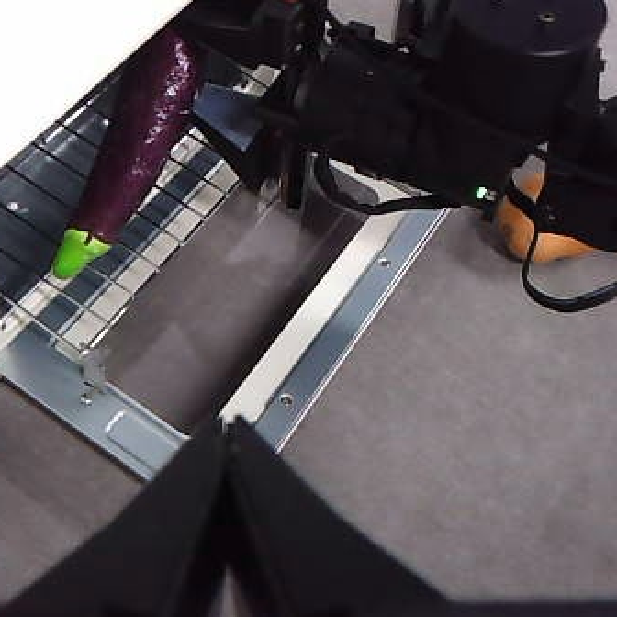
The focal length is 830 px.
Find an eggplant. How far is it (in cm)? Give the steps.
Pixel: (160, 78)
Edge pixels: (97, 256), (178, 35)
Span in pixels = √((178 − 97)² + (256 − 35)²) = 235 px
Actual span ≈ 13.2 cm
Distance from the camera = focal length × actual span ÷ span in pixels = 830 × 13.2 ÷ 235 = 46.6 cm
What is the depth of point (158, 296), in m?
0.557
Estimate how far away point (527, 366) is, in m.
0.559
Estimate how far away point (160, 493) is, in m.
0.102
